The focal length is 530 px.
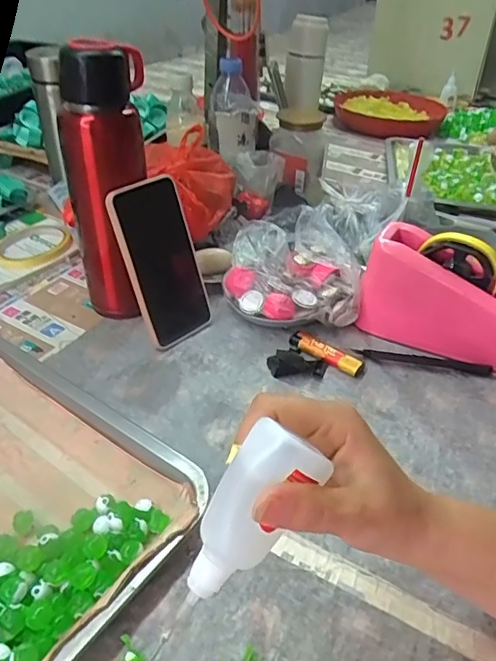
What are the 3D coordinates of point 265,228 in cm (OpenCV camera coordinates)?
(2.0, -11.8, 60.8)

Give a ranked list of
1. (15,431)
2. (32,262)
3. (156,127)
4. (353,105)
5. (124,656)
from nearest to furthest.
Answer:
1. (124,656)
2. (15,431)
3. (32,262)
4. (156,127)
5. (353,105)

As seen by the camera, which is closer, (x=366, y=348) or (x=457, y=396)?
(x=457, y=396)

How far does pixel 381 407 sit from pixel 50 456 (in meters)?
0.290

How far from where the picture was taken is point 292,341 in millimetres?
549

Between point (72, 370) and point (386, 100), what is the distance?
964 millimetres

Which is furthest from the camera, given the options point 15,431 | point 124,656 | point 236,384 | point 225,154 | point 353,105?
point 353,105

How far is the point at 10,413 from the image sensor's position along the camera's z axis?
471 millimetres

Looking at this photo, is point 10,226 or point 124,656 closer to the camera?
point 124,656

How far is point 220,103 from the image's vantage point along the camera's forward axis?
0.748 meters

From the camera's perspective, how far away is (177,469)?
40.7 cm

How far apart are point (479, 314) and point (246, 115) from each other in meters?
0.434

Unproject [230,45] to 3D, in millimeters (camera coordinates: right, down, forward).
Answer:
(-27, -435, 798)

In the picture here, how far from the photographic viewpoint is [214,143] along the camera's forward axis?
767mm

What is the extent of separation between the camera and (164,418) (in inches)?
18.49

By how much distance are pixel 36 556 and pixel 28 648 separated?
58 mm

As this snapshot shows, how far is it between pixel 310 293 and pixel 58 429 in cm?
27.9

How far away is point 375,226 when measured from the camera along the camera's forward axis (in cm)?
69.6

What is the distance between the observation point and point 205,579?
23.3 centimetres

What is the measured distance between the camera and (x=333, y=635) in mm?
335

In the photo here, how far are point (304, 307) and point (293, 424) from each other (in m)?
0.306

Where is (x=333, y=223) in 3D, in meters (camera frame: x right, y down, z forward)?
(0.114, -0.143, 0.701)
